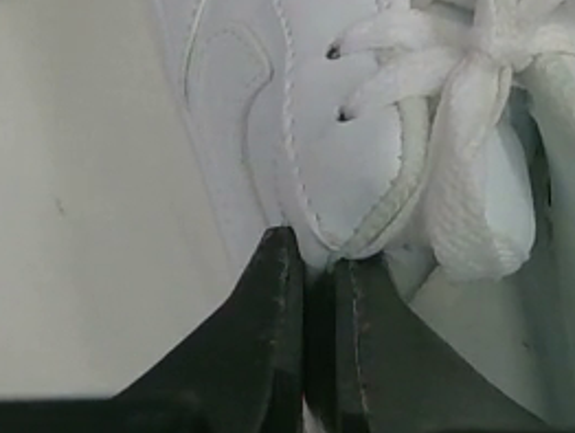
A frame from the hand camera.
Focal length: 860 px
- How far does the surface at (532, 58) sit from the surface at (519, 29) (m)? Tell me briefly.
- 0.005 m
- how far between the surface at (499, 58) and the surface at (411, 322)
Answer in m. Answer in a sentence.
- It's about 0.043 m.
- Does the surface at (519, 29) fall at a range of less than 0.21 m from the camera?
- yes
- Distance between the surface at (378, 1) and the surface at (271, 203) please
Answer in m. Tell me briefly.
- Just about 0.036 m.
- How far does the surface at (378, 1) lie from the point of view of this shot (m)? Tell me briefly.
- Maybe 0.133 m.
